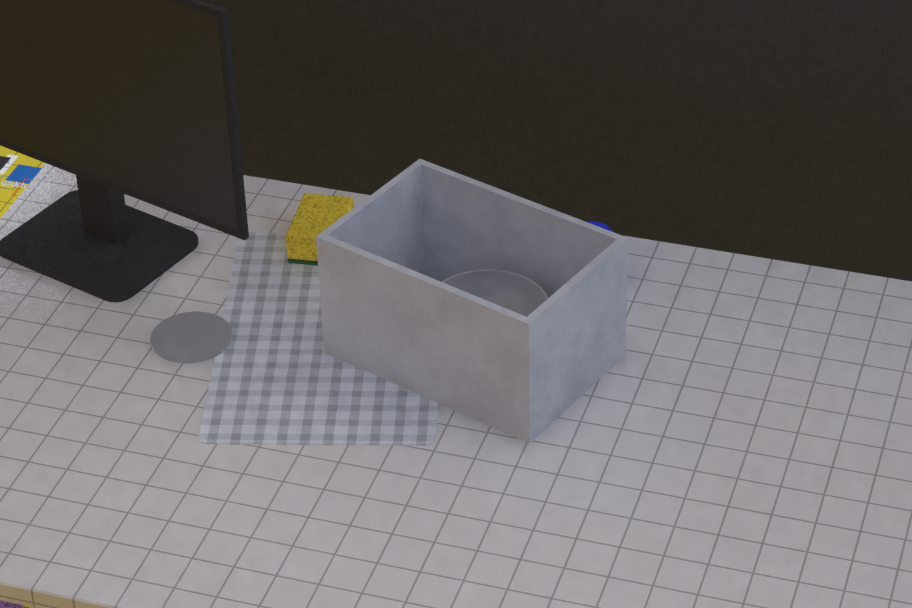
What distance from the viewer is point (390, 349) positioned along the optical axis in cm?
274.6

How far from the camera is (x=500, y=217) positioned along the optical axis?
9.202 ft

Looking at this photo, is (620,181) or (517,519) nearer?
(517,519)

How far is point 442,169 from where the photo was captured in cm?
283.2

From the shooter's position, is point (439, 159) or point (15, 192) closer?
point (439, 159)

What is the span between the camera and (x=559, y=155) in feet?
10.89

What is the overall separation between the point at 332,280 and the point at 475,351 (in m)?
0.21

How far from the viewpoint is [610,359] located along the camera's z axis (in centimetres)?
277.8

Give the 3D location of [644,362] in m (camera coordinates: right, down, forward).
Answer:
(0.224, 0.070, 2.798)

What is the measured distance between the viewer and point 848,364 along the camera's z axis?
2.79m

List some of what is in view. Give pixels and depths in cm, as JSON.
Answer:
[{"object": "monitor", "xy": [121, 134], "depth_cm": 286.6}]

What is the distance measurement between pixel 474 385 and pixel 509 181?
0.74 metres

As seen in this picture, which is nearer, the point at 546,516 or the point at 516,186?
the point at 546,516

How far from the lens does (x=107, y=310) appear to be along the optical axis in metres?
2.91

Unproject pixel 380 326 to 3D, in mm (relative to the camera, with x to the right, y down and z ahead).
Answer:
(-88, 26, 2736)

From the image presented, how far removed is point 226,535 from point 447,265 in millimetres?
510

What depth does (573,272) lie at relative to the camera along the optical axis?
277.6cm

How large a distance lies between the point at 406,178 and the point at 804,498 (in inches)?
24.33
